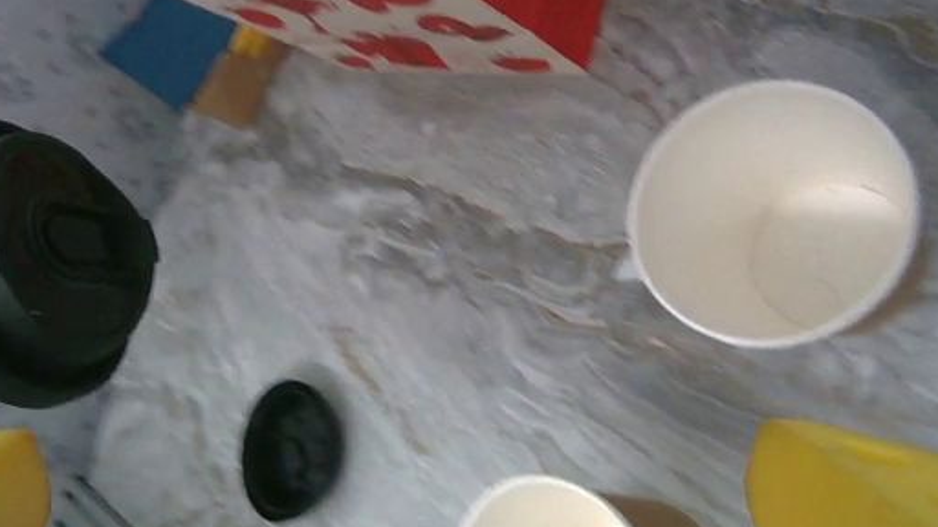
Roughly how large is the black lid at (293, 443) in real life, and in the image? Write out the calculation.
Physical size ≈ 8.5 cm
Edges: (293, 381), (293, 516)
Size in the image = 516 − 381 = 135 px
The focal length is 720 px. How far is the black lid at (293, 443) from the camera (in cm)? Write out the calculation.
Depth = focal length × physical size / size in the image = 720 × 8.5 / 135 = 45.3 cm
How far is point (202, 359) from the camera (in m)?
0.609
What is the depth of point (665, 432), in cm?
32.3
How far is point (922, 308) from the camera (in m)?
0.267
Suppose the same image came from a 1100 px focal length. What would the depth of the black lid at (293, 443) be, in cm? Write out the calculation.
Depth = focal length × physical size / size in the image = 1100 × 8.5 / 135 = 69.3 cm
